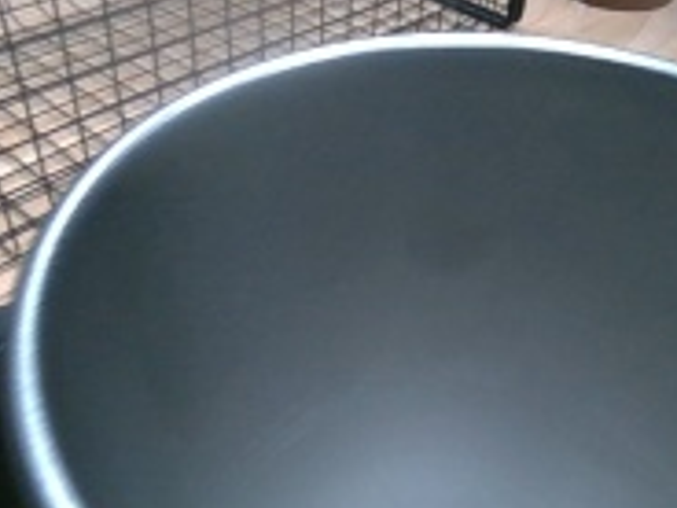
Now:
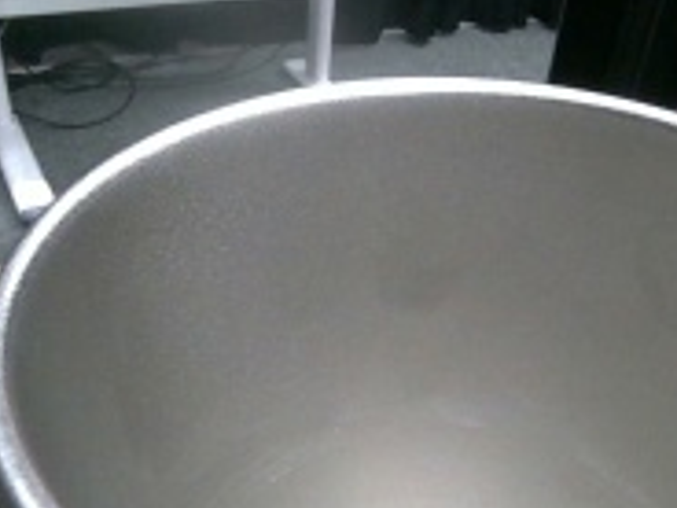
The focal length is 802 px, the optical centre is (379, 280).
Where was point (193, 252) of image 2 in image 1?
moved
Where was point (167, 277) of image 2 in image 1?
moved
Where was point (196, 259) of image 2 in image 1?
moved
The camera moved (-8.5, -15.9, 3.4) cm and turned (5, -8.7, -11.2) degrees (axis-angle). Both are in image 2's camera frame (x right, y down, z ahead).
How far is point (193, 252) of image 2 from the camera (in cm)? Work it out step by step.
Same point in image 1: it moved, so can't triangulate
Estimated depth: about 8.6 cm
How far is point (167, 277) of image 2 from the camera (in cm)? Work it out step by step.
Same point in image 1: it moved, so can't triangulate
Estimated depth: about 8.4 cm
